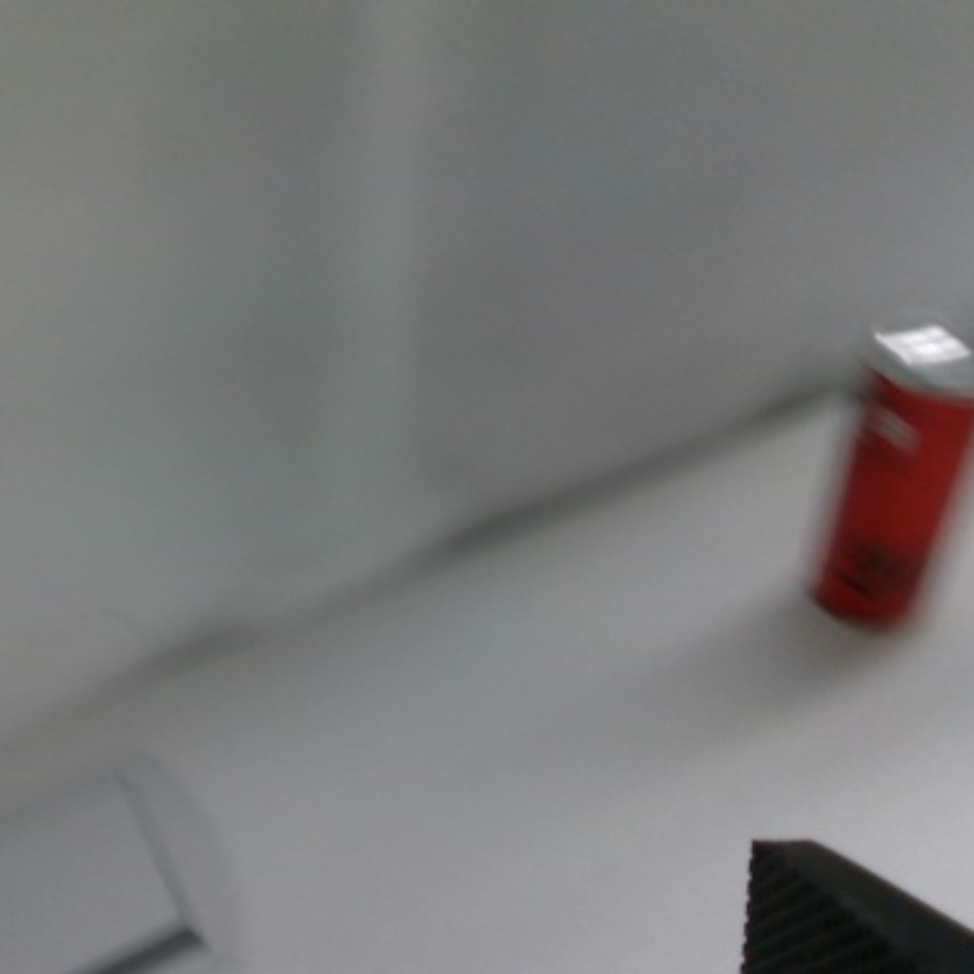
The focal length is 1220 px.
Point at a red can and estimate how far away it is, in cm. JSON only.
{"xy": [940, 366], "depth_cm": 49.7}
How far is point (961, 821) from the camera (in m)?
0.470
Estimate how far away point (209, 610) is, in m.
0.592
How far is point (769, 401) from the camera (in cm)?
70.3
